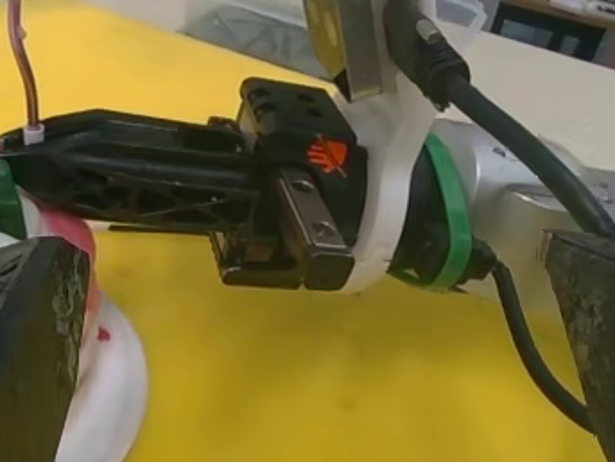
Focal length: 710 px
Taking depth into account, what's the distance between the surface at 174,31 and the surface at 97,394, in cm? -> 39.4cm
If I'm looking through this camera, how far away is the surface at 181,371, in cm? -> 25.9cm
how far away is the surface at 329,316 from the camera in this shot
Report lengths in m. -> 0.297m
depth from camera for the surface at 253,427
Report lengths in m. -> 0.246m
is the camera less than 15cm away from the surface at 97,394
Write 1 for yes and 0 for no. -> 0
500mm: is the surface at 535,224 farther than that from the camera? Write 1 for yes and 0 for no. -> 0
